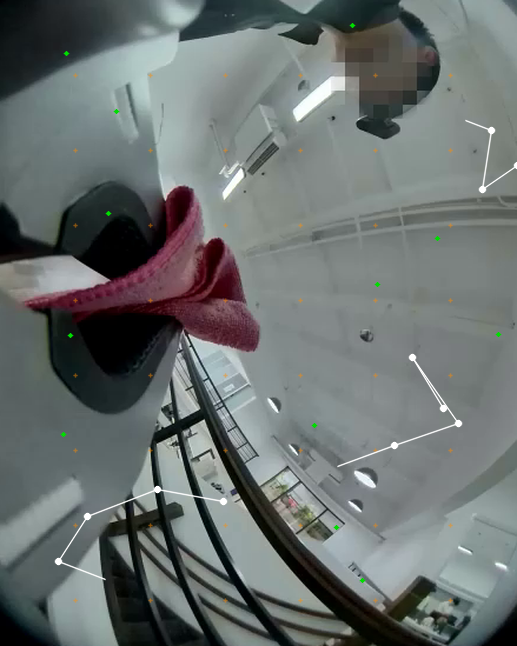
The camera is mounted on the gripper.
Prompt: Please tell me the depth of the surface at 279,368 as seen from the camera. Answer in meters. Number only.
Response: 5.92

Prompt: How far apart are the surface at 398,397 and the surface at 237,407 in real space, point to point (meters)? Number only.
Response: 5.13

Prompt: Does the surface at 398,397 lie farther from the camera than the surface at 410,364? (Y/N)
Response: Y

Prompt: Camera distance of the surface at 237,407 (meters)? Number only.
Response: 6.20

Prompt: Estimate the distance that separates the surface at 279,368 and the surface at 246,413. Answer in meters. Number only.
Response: 2.20

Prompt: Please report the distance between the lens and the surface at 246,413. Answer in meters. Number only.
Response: 6.35

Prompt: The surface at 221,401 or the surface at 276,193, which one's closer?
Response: surface at 276,193

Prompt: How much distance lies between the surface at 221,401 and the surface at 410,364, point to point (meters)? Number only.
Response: 5.31

